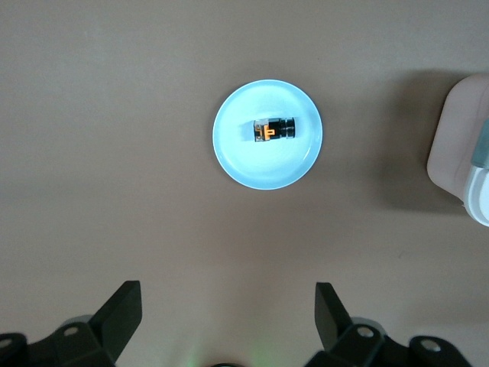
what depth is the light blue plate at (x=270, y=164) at I'd say 53.2 cm.
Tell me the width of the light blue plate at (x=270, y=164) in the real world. Something like 18.6 cm.
